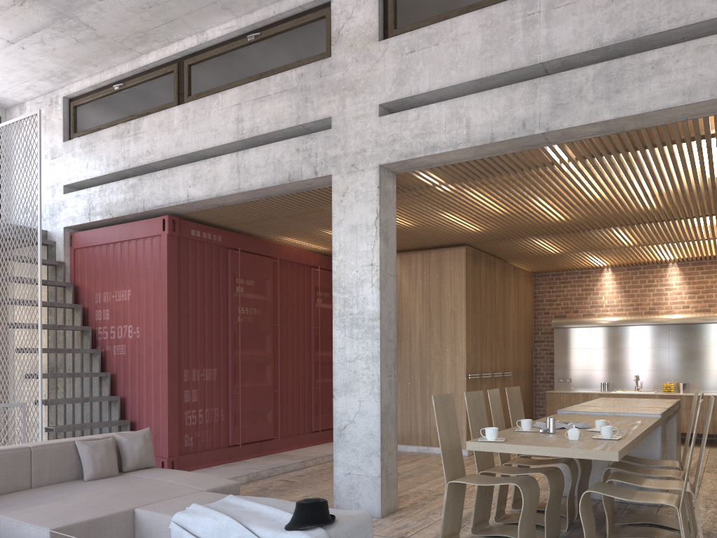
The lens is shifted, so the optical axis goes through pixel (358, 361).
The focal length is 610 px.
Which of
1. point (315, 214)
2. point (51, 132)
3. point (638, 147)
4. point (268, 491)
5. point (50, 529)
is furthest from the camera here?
point (51, 132)

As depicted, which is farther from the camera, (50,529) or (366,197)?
(366,197)

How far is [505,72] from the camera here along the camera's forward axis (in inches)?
199

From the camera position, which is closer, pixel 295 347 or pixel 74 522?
pixel 74 522

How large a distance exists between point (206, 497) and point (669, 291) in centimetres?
1008

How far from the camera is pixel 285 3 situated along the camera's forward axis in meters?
6.22

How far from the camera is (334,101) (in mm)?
5913

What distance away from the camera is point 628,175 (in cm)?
602

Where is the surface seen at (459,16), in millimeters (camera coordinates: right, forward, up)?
(863, 5235, 2941)

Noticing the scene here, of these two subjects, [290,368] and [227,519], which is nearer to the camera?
[227,519]

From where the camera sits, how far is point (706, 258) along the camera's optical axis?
36.2ft

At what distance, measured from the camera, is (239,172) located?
21.5 ft

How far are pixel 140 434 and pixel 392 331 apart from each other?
2509 millimetres

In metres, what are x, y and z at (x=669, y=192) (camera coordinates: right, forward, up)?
(3.36, 6.63, 1.83)

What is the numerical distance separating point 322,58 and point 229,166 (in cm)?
147

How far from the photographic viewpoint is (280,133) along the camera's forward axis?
6.36 metres

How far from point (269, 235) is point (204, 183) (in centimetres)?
201

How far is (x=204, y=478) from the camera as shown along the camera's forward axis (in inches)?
203

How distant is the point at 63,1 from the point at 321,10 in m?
2.64

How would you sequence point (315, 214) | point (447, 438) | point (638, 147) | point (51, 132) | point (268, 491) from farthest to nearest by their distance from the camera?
point (51, 132)
point (315, 214)
point (268, 491)
point (638, 147)
point (447, 438)

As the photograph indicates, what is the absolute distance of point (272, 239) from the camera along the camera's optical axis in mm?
9110

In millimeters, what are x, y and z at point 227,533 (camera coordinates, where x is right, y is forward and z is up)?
(-796, 3743, -1047)

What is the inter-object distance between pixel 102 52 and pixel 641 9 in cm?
593
